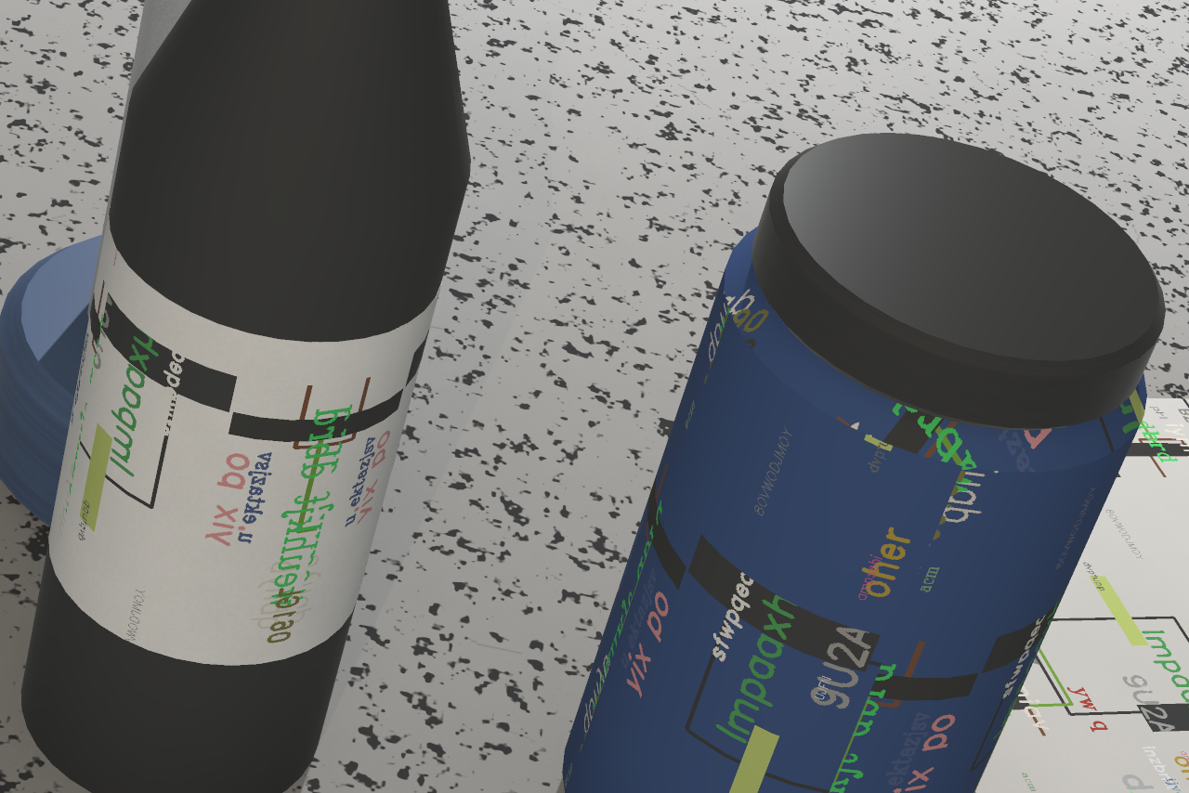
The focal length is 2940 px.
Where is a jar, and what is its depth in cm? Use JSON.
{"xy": [872, 480], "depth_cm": 50.2}
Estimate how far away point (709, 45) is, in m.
0.87
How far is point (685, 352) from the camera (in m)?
0.73
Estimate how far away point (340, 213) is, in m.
0.49
